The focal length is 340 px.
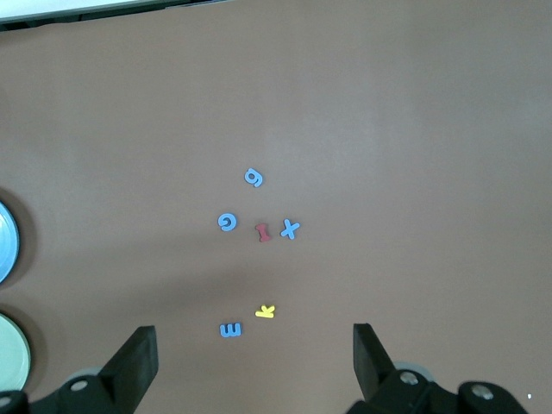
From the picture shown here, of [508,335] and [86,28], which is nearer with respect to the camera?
[86,28]

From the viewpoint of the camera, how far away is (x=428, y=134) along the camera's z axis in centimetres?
59.9

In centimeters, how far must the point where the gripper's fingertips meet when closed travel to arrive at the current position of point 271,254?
44.6

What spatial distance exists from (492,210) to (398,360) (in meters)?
0.328

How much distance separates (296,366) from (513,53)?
0.694 m

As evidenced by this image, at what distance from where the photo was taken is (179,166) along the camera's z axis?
1.962ft

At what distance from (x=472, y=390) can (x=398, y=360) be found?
0.601m

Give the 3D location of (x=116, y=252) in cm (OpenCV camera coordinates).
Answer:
(-29.6, 8.0, 60.6)

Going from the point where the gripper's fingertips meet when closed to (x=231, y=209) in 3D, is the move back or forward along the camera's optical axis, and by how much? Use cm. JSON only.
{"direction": "forward", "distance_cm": 44.0}

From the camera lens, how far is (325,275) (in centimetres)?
61.3

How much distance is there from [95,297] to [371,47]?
0.676 metres

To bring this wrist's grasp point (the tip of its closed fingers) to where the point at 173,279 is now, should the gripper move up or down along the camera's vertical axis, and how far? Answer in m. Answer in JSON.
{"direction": "down", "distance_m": 0.071}

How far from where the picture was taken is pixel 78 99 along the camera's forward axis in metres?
0.589

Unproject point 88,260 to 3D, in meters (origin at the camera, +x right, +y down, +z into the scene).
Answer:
(-0.347, 0.094, 0.606)

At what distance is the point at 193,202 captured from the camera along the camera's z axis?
23.70 inches

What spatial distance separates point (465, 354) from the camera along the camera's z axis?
2.048 feet

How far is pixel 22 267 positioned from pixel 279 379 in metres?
0.516

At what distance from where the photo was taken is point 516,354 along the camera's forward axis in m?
0.625

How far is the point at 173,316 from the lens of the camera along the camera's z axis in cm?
61.4

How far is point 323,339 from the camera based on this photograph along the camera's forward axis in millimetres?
620

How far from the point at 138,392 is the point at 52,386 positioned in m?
0.668

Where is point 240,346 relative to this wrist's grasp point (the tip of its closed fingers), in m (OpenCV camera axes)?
(-0.060, 0.197, 0.455)

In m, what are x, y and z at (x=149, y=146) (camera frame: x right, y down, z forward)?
(-0.230, -0.111, 0.595)
